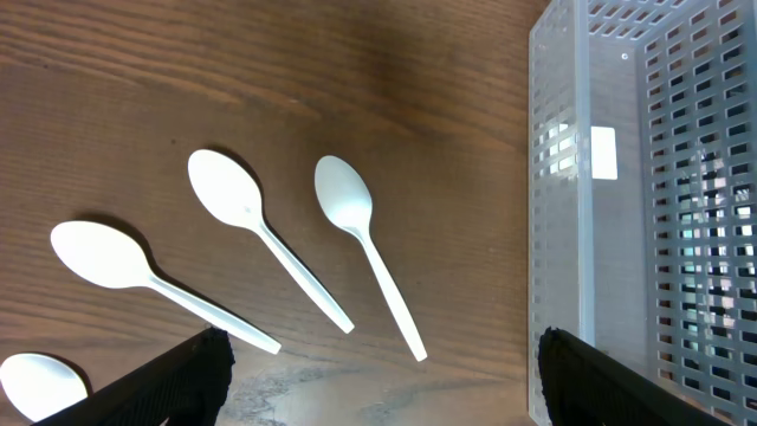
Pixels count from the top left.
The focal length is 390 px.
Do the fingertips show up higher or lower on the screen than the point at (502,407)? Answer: Higher.
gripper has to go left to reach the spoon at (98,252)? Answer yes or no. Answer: Yes.
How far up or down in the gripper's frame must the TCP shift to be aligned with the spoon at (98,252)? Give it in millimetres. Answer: 67 down
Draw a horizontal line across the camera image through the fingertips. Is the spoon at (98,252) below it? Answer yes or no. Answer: No.
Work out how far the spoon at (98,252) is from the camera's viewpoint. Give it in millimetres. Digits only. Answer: 262
